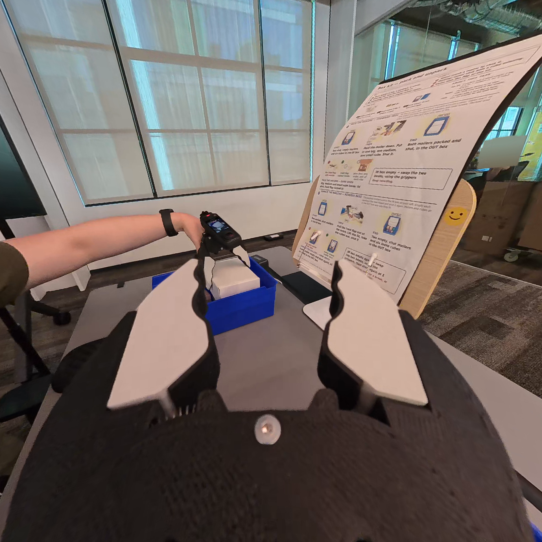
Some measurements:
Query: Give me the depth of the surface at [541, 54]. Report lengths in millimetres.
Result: Depth: 280 millimetres.
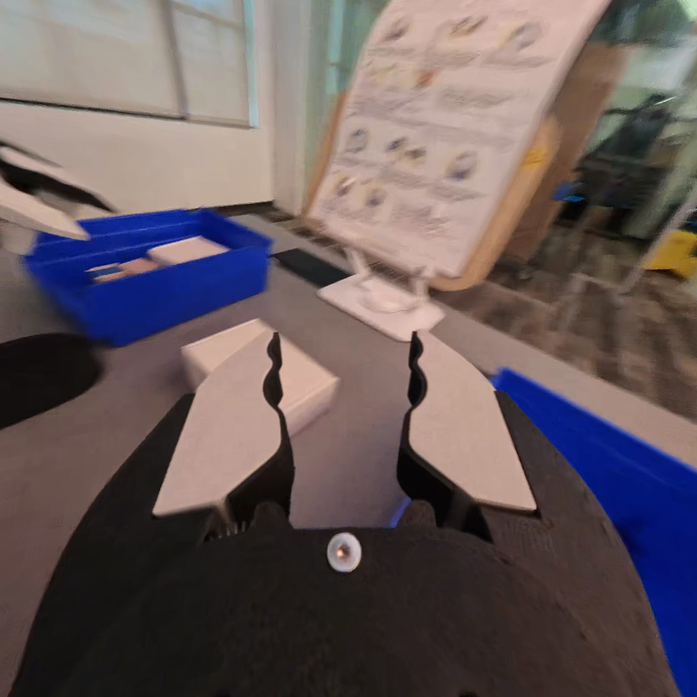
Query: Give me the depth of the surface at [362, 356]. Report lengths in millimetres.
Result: Depth: 470 millimetres.
